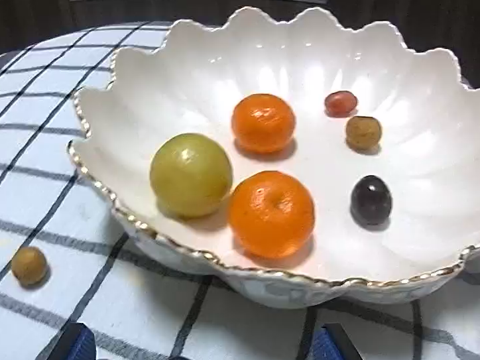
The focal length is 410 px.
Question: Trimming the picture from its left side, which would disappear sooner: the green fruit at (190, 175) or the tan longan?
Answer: the tan longan

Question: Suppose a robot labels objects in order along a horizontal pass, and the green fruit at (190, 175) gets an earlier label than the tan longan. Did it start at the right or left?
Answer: right

